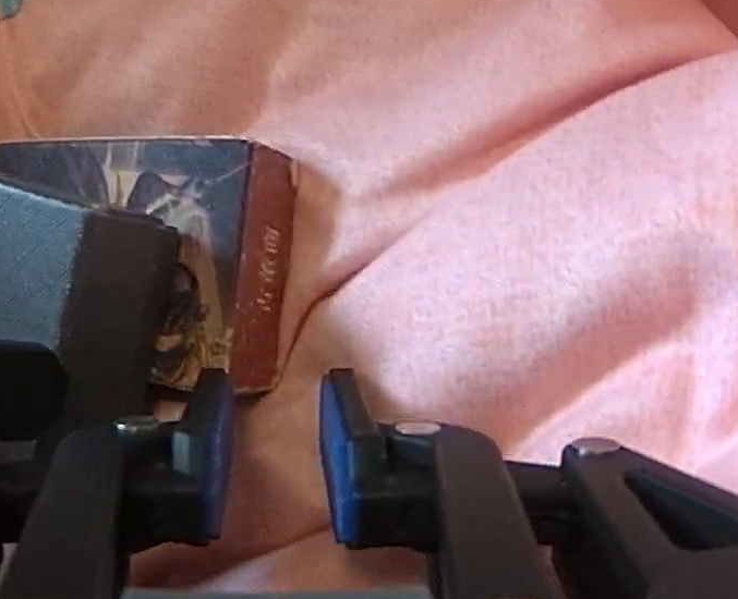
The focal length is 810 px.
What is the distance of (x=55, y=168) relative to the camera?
19.3 centimetres

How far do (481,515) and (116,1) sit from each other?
0.192m

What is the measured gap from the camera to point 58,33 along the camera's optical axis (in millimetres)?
219

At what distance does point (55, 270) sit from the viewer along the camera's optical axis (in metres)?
0.146

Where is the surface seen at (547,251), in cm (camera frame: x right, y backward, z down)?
(3.4, -15.4, -0.9)

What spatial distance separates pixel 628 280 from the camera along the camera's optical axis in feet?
0.470

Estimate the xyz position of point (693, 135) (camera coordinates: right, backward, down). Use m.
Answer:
(0.066, -0.154, -0.031)

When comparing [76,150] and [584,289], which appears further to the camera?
[76,150]

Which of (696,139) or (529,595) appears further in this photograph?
(696,139)

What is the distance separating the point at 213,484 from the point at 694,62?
0.139 metres

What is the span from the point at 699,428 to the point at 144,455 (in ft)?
0.300

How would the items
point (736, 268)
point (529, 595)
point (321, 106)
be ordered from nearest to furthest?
1. point (529, 595)
2. point (736, 268)
3. point (321, 106)

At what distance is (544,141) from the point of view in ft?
0.564

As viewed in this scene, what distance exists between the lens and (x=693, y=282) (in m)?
0.138

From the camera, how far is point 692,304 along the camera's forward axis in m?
0.138

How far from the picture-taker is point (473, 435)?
10.4 cm

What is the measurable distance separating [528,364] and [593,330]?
14 mm

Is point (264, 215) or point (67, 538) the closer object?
point (67, 538)

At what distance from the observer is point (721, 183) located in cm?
14.3

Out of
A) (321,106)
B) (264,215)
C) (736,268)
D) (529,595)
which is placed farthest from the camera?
(321,106)

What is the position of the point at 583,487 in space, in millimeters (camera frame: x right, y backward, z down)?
(24, -87, 21)

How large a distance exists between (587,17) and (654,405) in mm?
96
